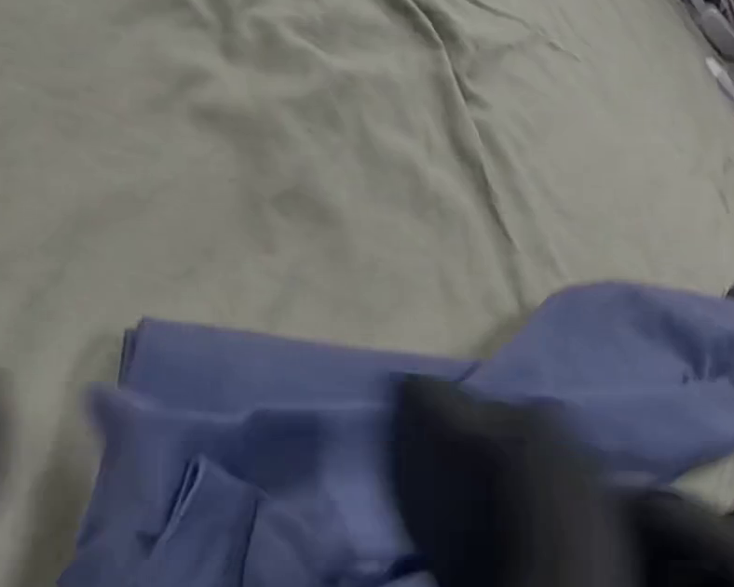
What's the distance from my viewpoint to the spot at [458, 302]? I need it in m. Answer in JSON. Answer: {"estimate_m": 0.230}
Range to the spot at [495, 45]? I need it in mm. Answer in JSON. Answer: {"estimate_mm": 335}
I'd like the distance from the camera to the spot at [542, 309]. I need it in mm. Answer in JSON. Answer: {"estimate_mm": 250}
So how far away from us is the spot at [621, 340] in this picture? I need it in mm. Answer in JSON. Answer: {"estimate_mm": 246}
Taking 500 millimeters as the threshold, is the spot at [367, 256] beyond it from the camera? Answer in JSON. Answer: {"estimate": false}
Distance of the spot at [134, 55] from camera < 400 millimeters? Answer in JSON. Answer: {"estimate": true}
